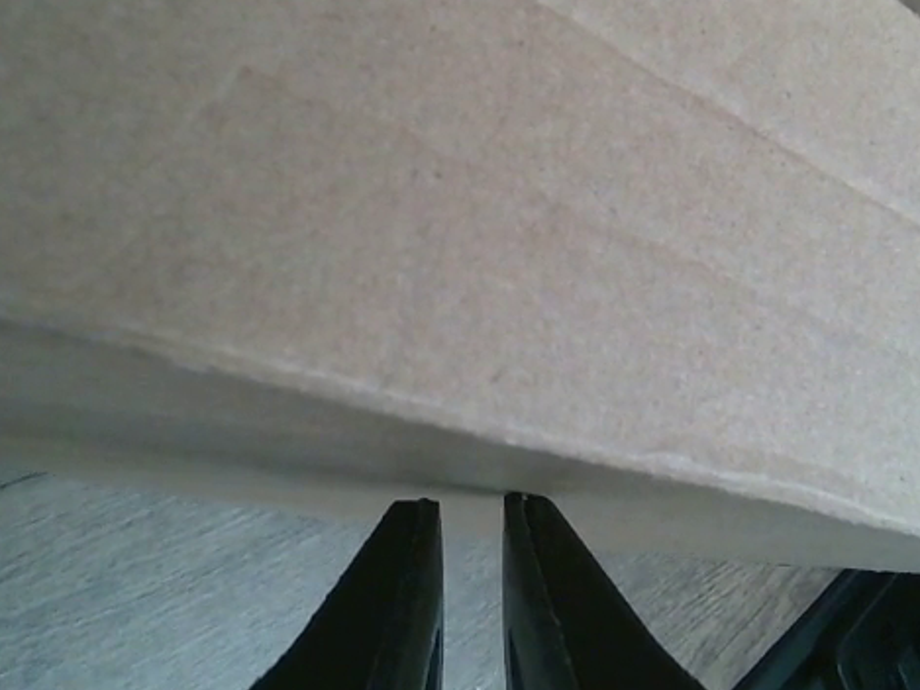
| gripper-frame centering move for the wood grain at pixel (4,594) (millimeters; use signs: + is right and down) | -112, 78 |
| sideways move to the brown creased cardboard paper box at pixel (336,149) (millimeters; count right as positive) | -14 |
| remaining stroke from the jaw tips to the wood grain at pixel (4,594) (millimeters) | 61 |
